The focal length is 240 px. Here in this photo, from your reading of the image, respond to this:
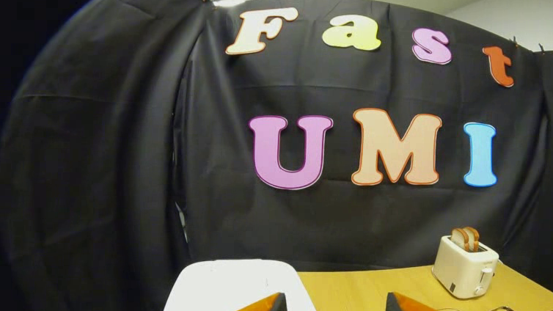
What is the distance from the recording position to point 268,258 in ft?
2.57

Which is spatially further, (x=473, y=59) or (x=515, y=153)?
(x=473, y=59)

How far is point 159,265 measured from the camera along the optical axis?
0.68 meters

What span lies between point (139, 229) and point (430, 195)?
1.02 meters

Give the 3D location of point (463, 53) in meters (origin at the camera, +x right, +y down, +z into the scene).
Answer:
(0.689, -0.527, 0.650)

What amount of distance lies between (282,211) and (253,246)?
18.4 centimetres

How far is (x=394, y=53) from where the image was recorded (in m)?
0.72

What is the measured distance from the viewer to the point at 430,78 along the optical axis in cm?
68.3

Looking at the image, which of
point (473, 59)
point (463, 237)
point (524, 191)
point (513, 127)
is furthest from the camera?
point (473, 59)

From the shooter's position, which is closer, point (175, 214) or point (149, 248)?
point (149, 248)

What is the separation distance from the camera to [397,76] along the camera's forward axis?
0.71m

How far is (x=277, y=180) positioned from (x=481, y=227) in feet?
2.58

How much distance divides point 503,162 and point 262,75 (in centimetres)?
97.4

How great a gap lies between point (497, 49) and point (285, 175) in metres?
1.14

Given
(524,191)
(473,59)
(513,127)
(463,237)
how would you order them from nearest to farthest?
(463,237)
(524,191)
(513,127)
(473,59)

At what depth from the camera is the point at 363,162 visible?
72.9 centimetres

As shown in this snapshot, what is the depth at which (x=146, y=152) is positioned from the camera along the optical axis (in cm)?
70.9

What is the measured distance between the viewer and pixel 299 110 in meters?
0.79

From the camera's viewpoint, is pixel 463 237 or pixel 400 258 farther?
pixel 400 258

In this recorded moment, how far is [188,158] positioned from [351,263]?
73.2 cm

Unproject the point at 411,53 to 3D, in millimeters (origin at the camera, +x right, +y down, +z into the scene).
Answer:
(458, -468, 705)

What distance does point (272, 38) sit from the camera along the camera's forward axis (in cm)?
83.9

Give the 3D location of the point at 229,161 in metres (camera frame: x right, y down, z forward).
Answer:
(-0.168, 0.017, 0.820)
